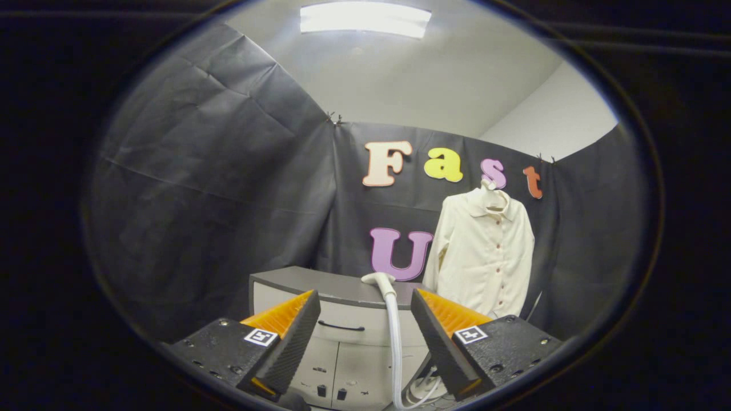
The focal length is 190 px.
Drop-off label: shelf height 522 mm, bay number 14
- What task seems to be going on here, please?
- It looks like a garment is about to be steamed with a handheld steamer.
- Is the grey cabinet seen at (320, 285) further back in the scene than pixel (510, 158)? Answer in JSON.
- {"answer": false}
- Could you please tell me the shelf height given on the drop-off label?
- 522 mm
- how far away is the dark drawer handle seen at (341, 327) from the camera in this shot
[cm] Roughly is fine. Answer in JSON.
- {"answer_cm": 35}
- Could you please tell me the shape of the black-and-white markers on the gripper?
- Roughly square
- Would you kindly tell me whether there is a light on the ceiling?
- Yes, a bright light is on the ceiling.
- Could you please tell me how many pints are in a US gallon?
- Eight pints
